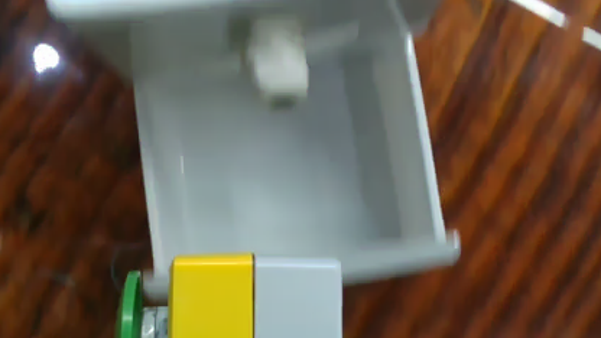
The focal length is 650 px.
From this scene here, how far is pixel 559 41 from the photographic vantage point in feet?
1.476

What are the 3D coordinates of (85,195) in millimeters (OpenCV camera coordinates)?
(-145, 18, 433)

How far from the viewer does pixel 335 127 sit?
438 millimetres

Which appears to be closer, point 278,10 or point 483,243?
point 278,10

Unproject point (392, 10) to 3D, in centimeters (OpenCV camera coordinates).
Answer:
(4.2, -7.2, 30.3)

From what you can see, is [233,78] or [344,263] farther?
[233,78]

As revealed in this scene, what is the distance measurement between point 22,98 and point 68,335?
164 millimetres

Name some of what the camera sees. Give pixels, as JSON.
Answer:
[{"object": "block", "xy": [246, 314]}]

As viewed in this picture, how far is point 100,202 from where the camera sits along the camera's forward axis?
0.433 m

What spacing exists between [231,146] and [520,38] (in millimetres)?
207

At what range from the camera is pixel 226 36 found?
0.950 ft

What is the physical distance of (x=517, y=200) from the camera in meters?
0.436

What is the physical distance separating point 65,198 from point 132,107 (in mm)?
76

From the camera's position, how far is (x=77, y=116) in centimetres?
44.0

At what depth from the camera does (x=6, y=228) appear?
0.430 metres

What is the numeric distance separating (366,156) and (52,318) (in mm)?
234

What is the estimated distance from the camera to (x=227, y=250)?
42.7 centimetres

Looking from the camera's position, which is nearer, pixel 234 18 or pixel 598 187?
pixel 234 18
